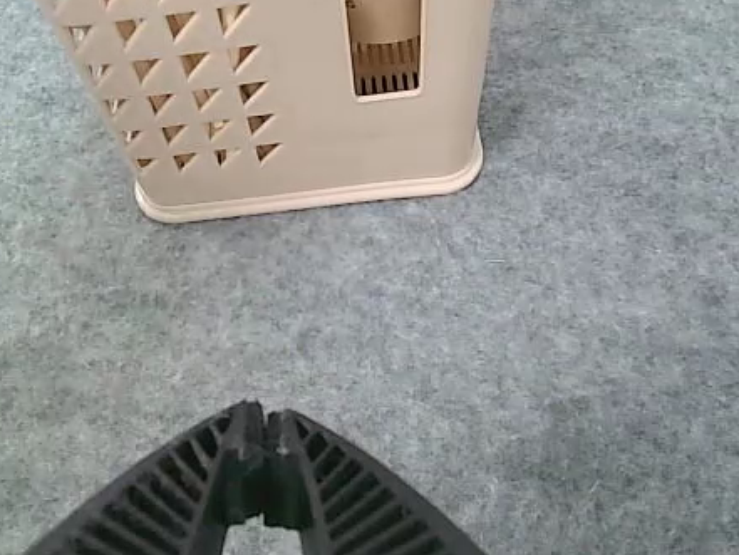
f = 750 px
Of pixel <203, 339> and the basket located at <275, 52>, the one sitting further away is pixel <203, 339>.
The distance from the camera to pixel <590, 446> is 250 millimetres.
Pixel <557, 10> has a depth from the camera of 356 millimetres.
Pixel <533, 480> has a depth from the camera of 246 millimetres.
